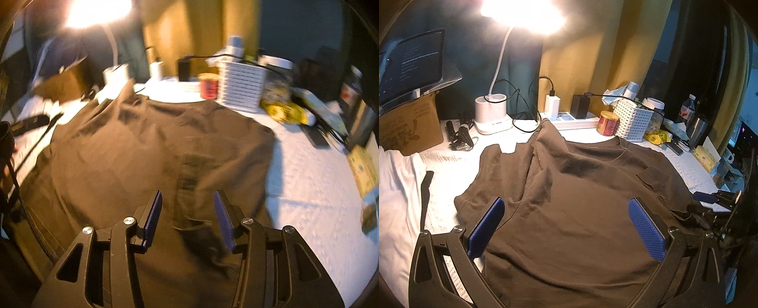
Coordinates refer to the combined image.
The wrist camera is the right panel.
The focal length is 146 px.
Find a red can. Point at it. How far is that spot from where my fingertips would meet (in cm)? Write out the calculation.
Where the fingertips would meet: pixel (566, 194), depth ≈ 13.1 cm
Red can: pixel (608, 123), depth ≈ 39.6 cm
Forward = object depth − fingertip depth = 39.6 − 13.1 = 26.5 cm
Right of the fingertips ≈ 11.5 cm
Down from the fingertips ≈ -12.8 cm
Straight-line distance = √(forward² + right² + down²) = √(26.5² + 11.5² + (-12.8)²) = 31.6 cm
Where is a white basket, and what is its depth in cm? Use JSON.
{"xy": [633, 120], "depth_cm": 37.0}
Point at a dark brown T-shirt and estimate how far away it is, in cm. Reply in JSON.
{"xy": [580, 190], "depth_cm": 24.3}
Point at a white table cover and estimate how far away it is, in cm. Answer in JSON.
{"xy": [450, 161], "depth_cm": 22.1}
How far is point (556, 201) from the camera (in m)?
0.22
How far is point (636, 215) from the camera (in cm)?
9.0
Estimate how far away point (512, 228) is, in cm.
15.9
